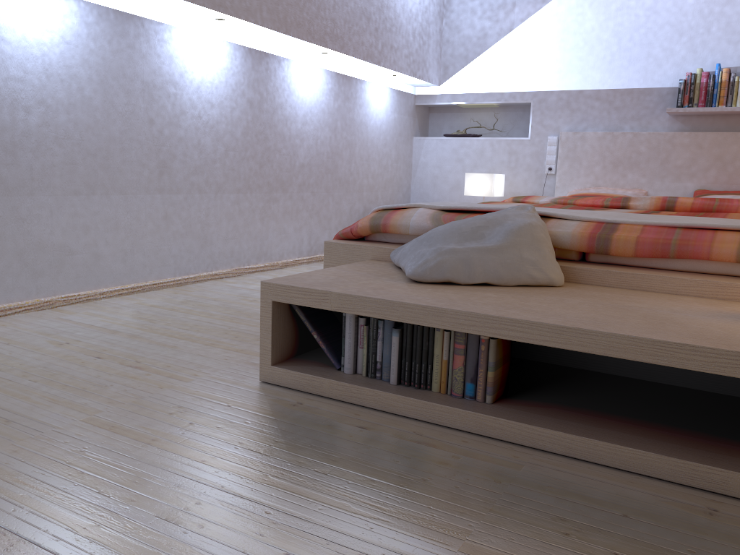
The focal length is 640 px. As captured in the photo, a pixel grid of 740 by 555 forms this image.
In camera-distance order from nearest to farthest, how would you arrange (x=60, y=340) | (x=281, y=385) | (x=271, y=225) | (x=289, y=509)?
(x=289, y=509)
(x=281, y=385)
(x=60, y=340)
(x=271, y=225)

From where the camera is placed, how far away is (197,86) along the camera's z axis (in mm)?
3355

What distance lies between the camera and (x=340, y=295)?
1.73 metres

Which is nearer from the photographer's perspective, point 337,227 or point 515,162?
point 337,227

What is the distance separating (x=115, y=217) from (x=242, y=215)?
88 centimetres

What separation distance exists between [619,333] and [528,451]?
1.15 ft

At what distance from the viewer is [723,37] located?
4.34 metres

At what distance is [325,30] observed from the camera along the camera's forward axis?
390 cm

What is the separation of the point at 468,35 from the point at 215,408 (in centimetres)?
439

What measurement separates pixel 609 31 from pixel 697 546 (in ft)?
14.4

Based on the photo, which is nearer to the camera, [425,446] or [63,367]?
[425,446]

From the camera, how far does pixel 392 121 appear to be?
5216mm

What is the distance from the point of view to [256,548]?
1071 mm

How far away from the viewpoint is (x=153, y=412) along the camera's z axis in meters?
1.65

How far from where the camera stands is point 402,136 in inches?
212

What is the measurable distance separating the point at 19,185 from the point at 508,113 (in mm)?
3977

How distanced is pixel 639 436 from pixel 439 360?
1.67 feet

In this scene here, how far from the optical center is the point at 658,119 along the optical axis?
4594mm

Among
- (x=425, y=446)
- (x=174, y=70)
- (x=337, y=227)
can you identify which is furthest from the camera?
(x=337, y=227)

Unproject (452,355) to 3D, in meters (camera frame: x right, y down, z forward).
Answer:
(0.22, 0.20, 1.67)

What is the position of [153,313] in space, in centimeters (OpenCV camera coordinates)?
(-93, 15, 274)

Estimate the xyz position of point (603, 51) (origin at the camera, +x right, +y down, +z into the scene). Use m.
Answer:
(1.72, -1.66, 4.72)

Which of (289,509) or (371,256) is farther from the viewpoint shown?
(371,256)
